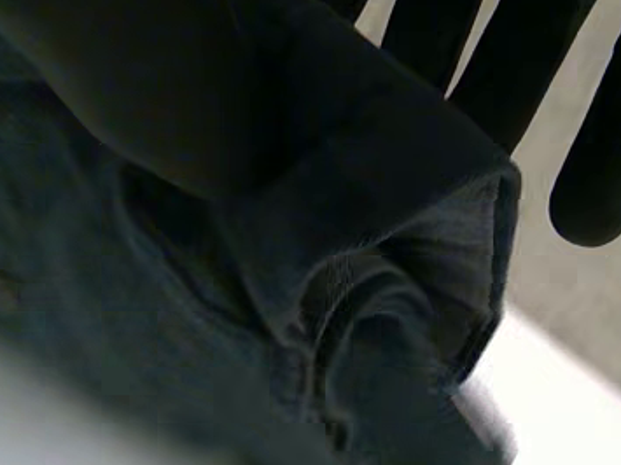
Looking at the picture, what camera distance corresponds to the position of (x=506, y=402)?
1.685 ft

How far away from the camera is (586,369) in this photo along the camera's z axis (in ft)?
1.947

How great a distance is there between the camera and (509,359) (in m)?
0.556

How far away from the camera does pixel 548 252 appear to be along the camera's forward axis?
59.8 centimetres

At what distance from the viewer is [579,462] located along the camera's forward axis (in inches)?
19.59

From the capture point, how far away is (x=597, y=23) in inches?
21.14

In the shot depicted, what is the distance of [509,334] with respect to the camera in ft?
1.902

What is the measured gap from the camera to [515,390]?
528 millimetres

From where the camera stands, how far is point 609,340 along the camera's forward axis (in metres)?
0.587
